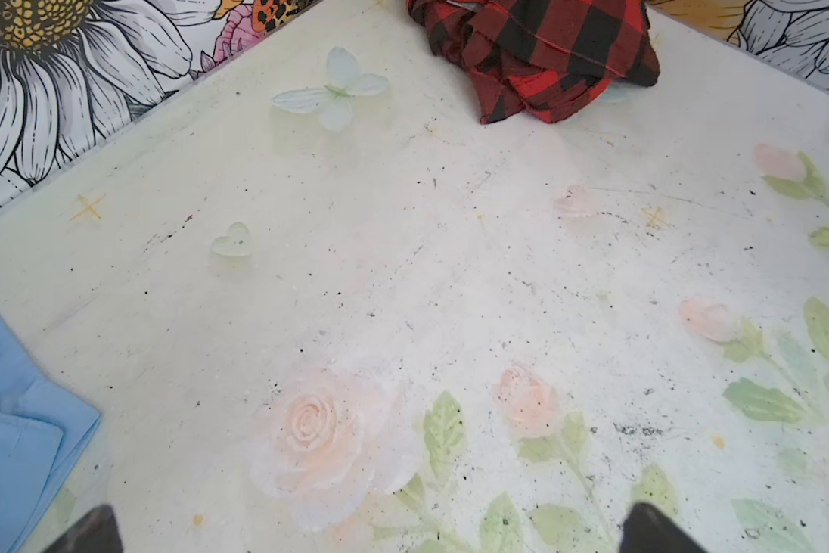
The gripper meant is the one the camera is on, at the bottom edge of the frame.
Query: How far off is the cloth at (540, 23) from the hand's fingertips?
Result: approx. 44.5 centimeters
